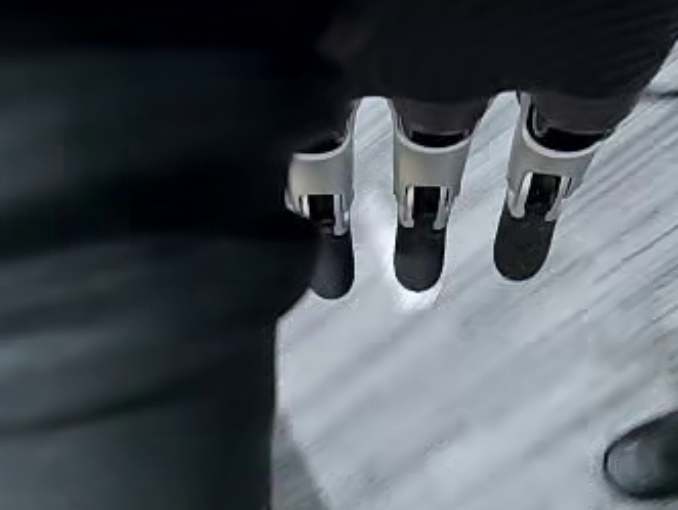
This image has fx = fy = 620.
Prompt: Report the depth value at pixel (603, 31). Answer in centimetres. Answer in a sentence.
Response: Pixel (603, 31) has a depth from the camera of 8 cm.

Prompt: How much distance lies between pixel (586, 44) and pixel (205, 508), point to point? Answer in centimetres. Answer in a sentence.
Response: Pixel (586, 44) and pixel (205, 508) are 7 cm apart.

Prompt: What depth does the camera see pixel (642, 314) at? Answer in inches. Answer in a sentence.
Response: From the viewpoint of this photo, pixel (642, 314) is 21 in away.

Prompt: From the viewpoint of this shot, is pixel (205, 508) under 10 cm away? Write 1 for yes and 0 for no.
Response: 1

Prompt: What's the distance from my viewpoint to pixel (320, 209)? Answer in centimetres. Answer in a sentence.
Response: Along the camera's viewing axis, pixel (320, 209) is 15 cm out.

